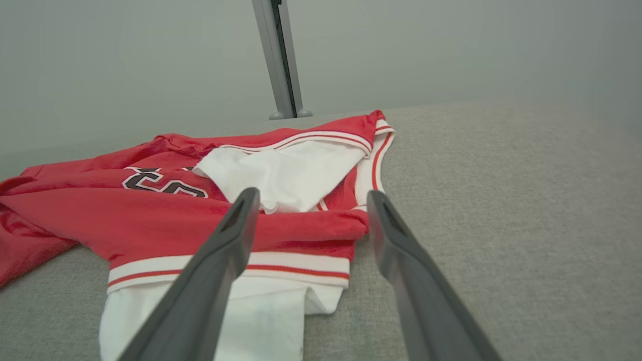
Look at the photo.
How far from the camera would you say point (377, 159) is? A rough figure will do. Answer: approx. 0.26 meters
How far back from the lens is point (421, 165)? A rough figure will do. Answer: approx. 0.26 meters
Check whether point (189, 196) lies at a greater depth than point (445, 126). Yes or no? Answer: no
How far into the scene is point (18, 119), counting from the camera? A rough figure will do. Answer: approx. 0.71 meters
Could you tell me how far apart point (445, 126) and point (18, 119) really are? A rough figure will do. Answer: approx. 1.08 meters
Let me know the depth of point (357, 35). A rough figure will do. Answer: approx. 0.56 meters
